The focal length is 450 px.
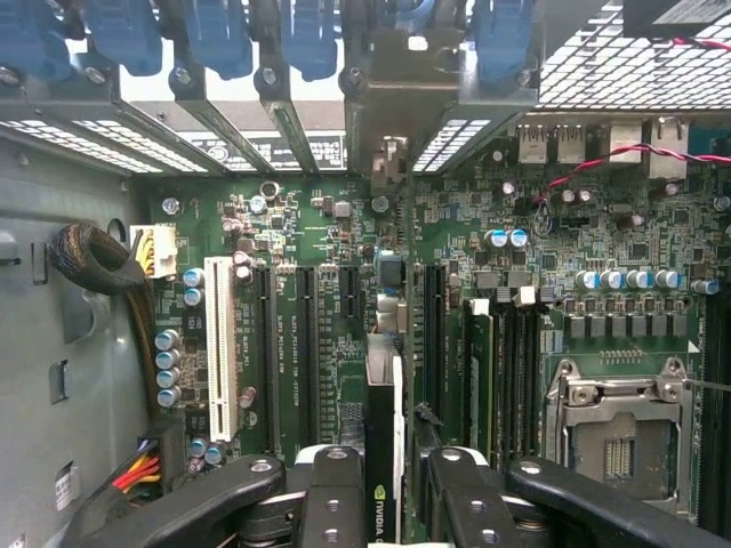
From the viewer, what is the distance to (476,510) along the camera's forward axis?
82mm

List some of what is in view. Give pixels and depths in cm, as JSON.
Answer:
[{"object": "motherboard", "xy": [594, 228], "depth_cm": 22.1}, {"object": "gpu", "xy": [383, 400], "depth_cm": 11.9}]

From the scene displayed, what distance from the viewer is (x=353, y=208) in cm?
21.7

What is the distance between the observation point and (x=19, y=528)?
0.141m

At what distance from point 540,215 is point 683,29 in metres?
0.132

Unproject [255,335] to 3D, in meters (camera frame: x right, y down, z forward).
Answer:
(-0.053, 0.027, 0.219)

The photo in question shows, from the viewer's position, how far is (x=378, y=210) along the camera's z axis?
8.50 inches

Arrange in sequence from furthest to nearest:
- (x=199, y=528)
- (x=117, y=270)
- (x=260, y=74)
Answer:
(x=117, y=270) → (x=260, y=74) → (x=199, y=528)

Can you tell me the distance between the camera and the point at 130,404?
206 mm

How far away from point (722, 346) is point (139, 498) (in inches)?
11.26

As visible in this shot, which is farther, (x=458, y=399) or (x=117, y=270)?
(x=458, y=399)

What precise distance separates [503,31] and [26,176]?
0.485 ft

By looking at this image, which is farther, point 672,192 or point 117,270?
point 672,192

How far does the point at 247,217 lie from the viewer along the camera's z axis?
216 millimetres

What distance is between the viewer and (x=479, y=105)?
0.110 meters

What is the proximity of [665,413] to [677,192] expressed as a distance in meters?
0.111

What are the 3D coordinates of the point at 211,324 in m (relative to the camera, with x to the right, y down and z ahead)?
(-0.071, 0.021, 0.208)

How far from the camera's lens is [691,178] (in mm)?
221
